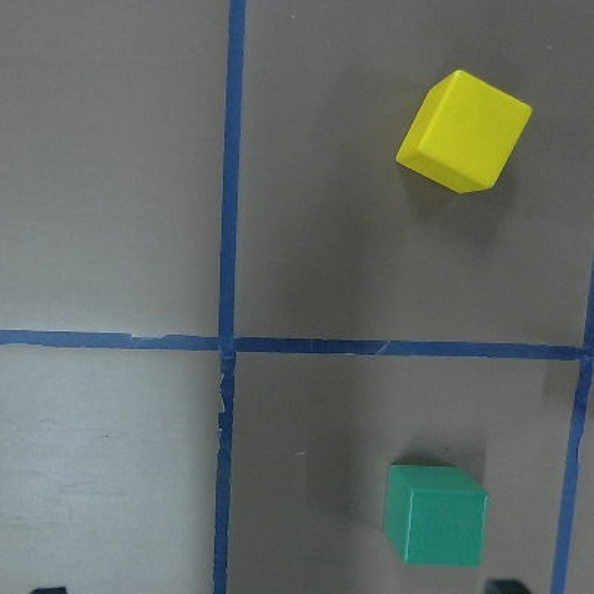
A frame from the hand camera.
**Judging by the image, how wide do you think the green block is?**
about 6.4cm

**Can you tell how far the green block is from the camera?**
about 41.8cm

